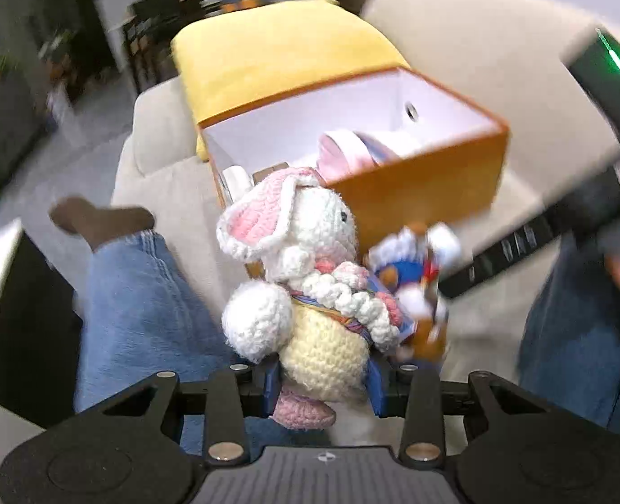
How far does point (162, 351) lie from the point of view of this shot?
22.2 cm.

depth check: point (397, 274) beyond point (266, 147)? Answer yes or no.
No.

How far apart, point to point, are point (352, 275) and point (70, 320)?
94.1 cm.

how far between point (397, 274) and point (266, 147)
28.0 cm.

So how far away from us is point (70, 320) in this picture?
74.5 cm.

does point (280, 102) sit further than 20 cm away from the lens
Answer yes or no.
Yes.

Say the depth of point (487, 124).
31.6 cm.

Estimate depth: point (352, 275).
12.6 cm.

